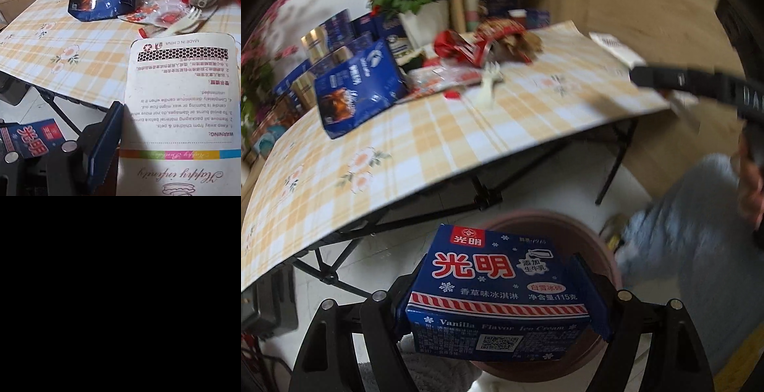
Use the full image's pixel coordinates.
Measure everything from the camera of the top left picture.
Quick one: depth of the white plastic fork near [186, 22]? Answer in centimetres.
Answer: It's 28 centimetres away.
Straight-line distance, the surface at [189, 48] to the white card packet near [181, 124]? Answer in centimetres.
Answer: Looks like 5 centimetres.
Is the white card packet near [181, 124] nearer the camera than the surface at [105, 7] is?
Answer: Yes.
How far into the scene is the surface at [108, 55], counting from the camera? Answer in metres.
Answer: Around 0.32 metres.
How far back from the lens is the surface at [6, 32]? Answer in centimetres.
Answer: Somewhere near 62 centimetres.
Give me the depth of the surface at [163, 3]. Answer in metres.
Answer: 0.34 metres or so.
